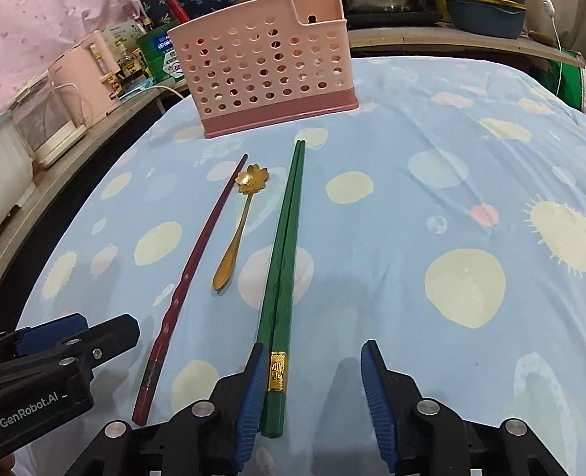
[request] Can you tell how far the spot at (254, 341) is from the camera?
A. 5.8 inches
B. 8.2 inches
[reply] A. 5.8 inches
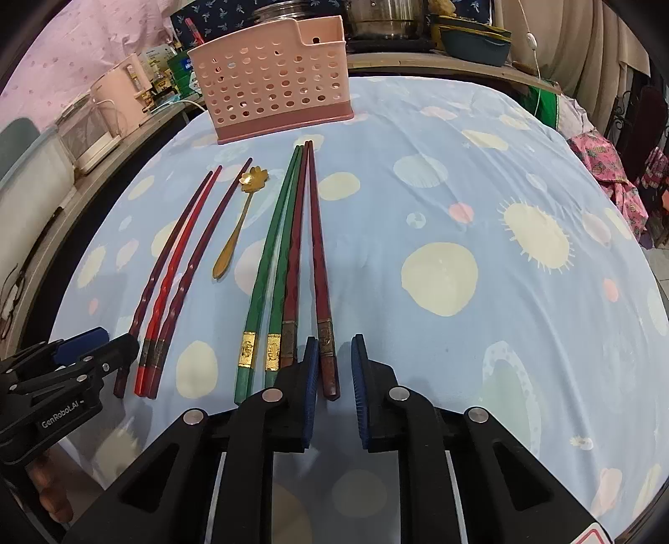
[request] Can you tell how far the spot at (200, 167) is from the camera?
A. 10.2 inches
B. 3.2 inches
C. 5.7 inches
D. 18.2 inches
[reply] A. 10.2 inches
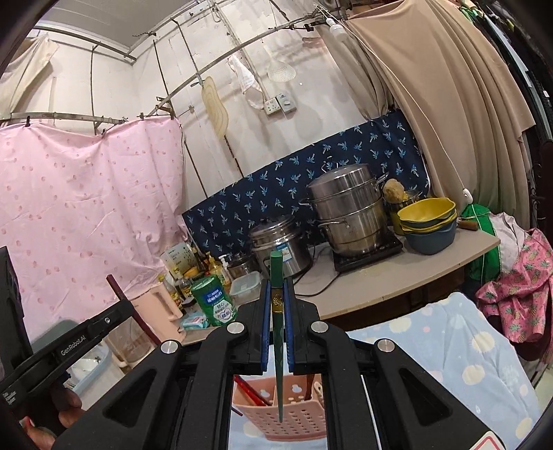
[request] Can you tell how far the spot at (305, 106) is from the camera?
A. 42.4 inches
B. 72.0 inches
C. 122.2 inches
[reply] A. 42.4 inches
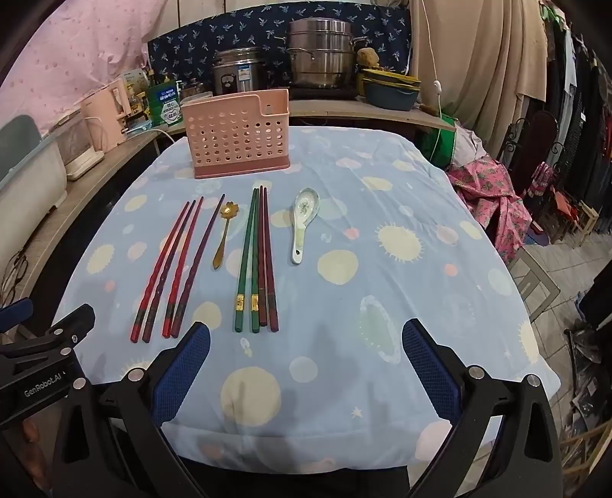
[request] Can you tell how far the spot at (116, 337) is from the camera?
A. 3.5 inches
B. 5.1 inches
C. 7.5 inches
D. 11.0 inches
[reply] C. 7.5 inches
